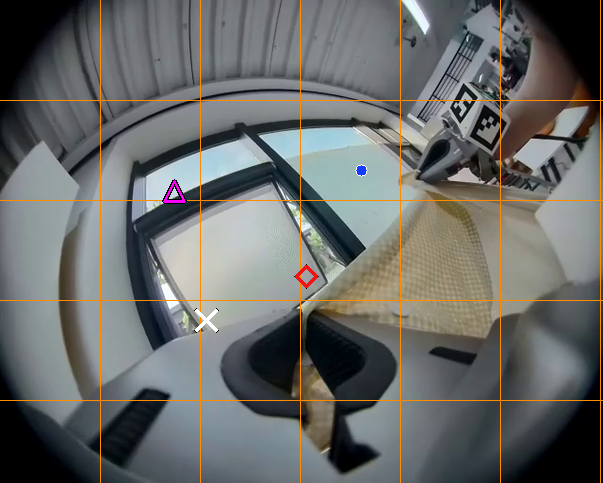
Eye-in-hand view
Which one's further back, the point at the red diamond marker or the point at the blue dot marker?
It would be the point at the blue dot marker.
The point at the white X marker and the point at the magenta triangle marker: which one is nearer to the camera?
The point at the white X marker is closest.
